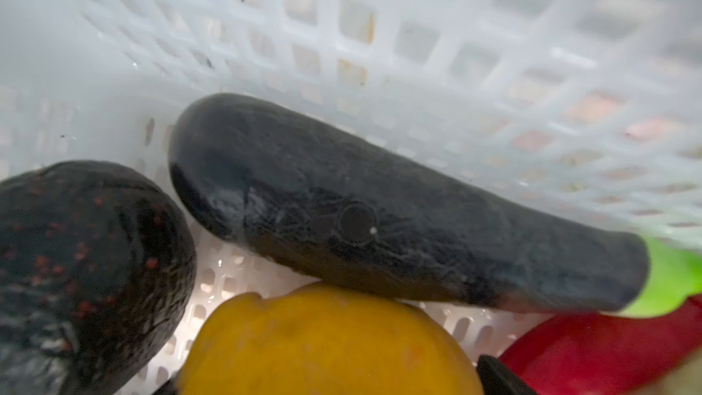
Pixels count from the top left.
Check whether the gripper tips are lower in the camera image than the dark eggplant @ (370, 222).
yes
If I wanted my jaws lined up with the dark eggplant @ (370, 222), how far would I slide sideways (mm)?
right: 8
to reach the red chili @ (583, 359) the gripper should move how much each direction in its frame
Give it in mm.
right: 82 / up: 5 / back: 1
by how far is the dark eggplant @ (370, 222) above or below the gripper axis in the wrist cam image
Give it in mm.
up: 54
